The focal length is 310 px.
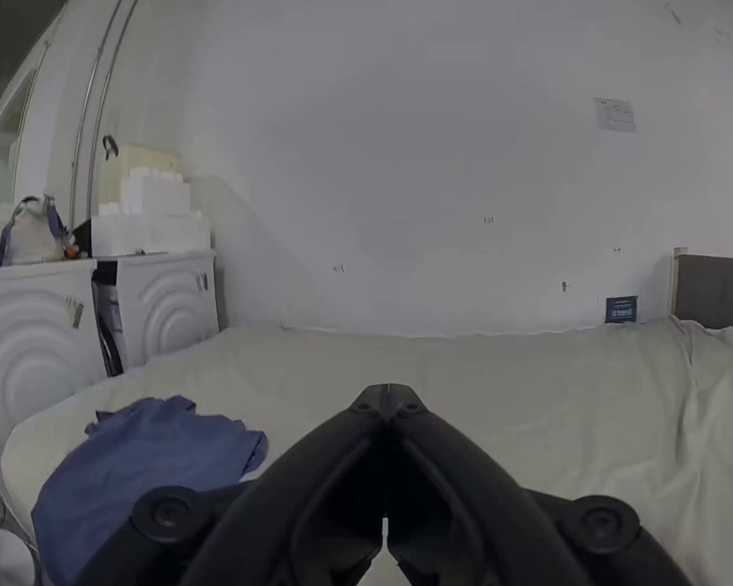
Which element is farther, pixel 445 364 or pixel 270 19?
pixel 270 19

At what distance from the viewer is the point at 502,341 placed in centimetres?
103.9

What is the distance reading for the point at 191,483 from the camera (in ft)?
1.318

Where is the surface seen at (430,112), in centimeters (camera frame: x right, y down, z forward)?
(26.9, -77.0, 117.3)

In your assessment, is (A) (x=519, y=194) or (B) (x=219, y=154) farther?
(B) (x=219, y=154)

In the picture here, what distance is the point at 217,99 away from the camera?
1.387 m

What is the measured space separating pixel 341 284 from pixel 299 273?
206 millimetres

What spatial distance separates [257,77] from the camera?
1317mm

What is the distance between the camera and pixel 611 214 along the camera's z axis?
1062mm

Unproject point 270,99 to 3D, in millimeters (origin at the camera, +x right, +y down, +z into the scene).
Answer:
(-504, -947, 1321)

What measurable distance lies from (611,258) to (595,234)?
137mm

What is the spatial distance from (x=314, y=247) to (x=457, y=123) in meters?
0.833

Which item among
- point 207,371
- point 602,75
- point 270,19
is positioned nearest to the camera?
point 207,371

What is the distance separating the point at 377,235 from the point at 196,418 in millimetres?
978

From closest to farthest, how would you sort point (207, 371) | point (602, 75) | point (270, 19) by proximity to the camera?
point (207, 371) < point (602, 75) < point (270, 19)

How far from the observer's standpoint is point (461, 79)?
1.115 m

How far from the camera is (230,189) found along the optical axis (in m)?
1.436

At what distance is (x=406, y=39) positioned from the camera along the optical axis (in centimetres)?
113.0

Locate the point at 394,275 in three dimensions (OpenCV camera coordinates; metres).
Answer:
(0.119, -0.074, 1.314)

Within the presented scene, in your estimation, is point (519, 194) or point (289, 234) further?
point (289, 234)

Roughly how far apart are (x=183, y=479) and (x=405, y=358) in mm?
699

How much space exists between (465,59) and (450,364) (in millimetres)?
1289

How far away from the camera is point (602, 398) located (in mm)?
561
